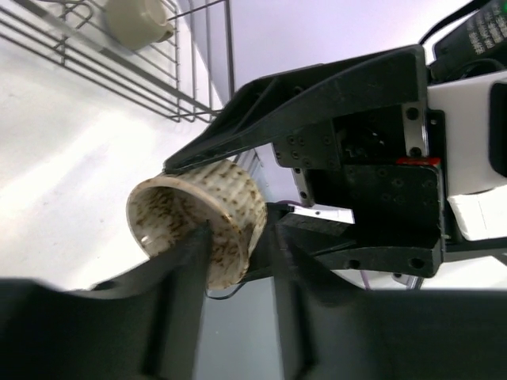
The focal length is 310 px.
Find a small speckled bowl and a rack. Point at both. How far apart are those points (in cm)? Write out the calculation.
Small speckled bowl: pixel (217, 193), depth ≈ 14.3 cm
Rack: pixel (66, 32), depth ≈ 23.7 cm
Difference in the image plane ≈ 17.9 cm
Depth difference = 23.7 - 14.3 = 9.4 cm
Total distance = √(difference in the image plane² + depth difference²) = √(17.9² + 9.4²) = 20.2 cm
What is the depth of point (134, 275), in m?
0.084
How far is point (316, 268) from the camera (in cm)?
9.1
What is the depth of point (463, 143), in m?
0.140
